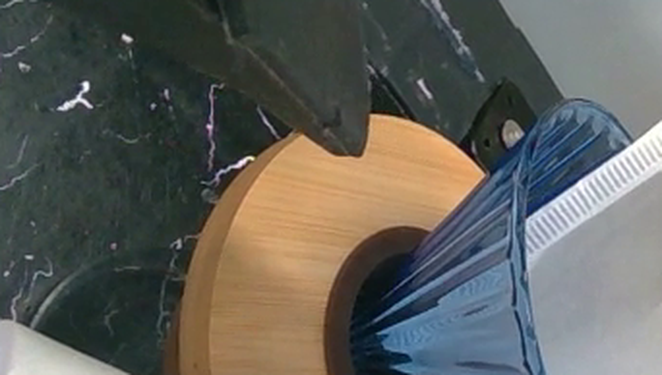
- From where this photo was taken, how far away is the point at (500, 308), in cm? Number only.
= 15.5
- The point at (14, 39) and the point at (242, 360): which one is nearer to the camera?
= point at (242, 360)
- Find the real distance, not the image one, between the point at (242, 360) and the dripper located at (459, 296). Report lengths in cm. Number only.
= 4.8
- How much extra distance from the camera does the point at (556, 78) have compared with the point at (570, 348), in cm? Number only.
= 40.2
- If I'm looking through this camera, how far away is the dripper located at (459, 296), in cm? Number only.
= 16.7
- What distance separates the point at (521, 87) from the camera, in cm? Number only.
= 52.3
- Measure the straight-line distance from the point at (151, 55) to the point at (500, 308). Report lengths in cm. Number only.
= 23.5
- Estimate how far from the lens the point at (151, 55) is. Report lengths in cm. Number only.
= 35.5
